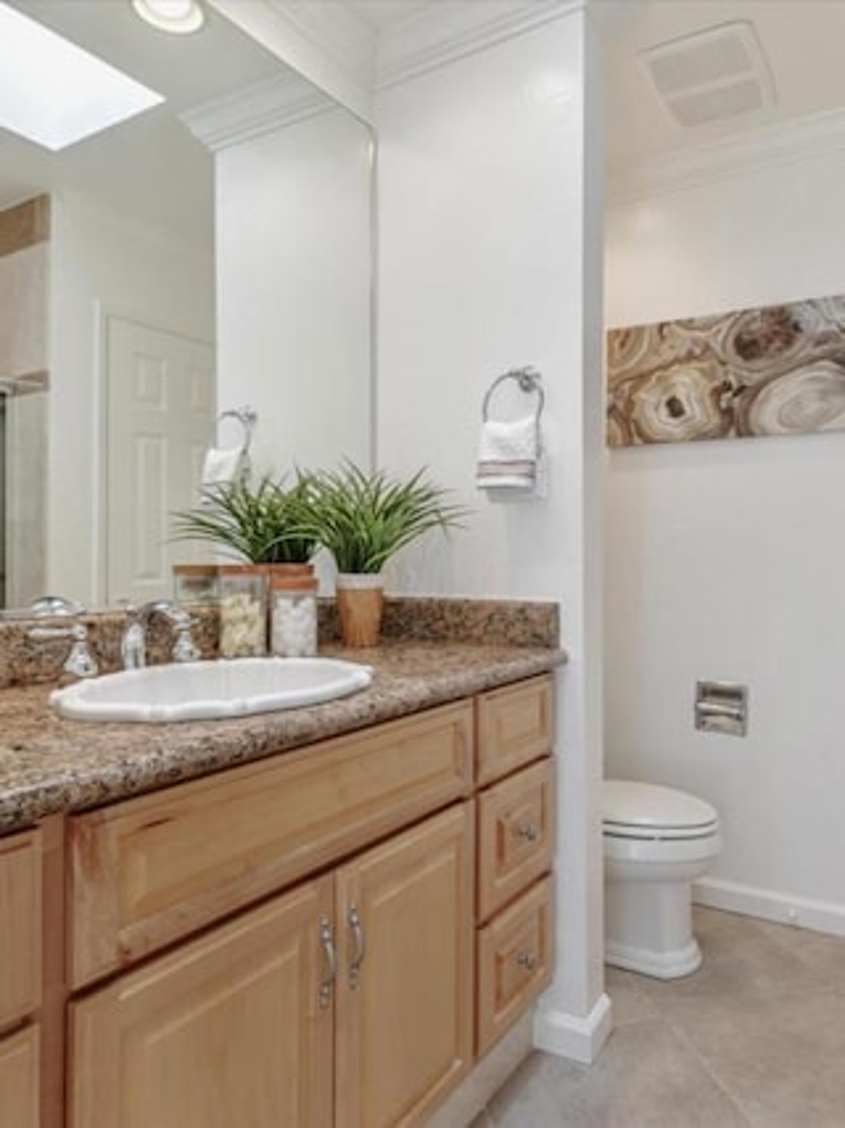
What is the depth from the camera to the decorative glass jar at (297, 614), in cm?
158.6
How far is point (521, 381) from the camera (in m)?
1.74
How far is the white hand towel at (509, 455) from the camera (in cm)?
166.8
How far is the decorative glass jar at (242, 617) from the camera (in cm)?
156.4
